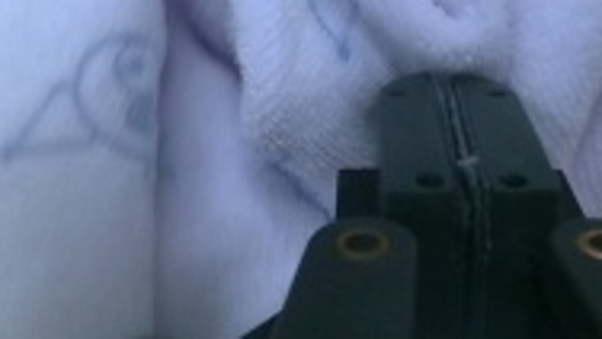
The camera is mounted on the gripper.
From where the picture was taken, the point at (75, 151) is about 108 millimeters away.
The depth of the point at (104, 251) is 109 millimeters.
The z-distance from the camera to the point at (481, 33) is 104 millimeters.
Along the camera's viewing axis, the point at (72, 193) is 106 millimeters out.
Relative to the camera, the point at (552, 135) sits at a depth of 104 millimeters.
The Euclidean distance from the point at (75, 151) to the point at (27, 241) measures 14 millimeters.
